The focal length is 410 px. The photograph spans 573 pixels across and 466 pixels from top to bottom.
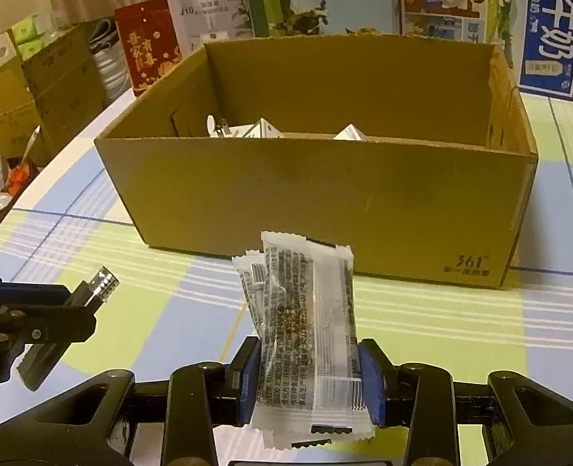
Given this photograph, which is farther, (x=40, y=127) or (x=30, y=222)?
(x=40, y=127)

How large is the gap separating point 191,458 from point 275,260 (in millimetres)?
98

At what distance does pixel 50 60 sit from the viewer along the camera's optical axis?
110.1cm

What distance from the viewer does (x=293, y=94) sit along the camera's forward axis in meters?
0.472

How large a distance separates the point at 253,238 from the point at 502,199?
0.649 feet

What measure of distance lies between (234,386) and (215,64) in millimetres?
450

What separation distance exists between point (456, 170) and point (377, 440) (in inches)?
6.68

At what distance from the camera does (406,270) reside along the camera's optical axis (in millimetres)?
319

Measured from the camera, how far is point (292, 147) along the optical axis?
26.6cm

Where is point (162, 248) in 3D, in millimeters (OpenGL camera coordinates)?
(-125, -15, -406)

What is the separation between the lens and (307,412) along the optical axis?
0.121 metres

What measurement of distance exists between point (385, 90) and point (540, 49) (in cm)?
28.1

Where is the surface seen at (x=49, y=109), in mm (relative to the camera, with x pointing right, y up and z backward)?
(-754, 395, -1123)

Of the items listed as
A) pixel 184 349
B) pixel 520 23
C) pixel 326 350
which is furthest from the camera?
pixel 520 23

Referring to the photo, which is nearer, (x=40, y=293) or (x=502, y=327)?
(x=40, y=293)

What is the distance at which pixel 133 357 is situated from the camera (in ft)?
1.032

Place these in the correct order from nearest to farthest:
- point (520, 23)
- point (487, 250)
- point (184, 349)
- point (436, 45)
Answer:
point (487, 250) < point (184, 349) < point (436, 45) < point (520, 23)

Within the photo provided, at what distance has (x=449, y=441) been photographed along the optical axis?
0.062 metres

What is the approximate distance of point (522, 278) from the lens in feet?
1.010

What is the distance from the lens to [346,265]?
15.6 cm

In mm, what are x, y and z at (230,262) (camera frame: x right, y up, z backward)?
(-51, -27, -378)

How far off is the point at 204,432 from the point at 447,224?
0.245 meters

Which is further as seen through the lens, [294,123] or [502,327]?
[294,123]
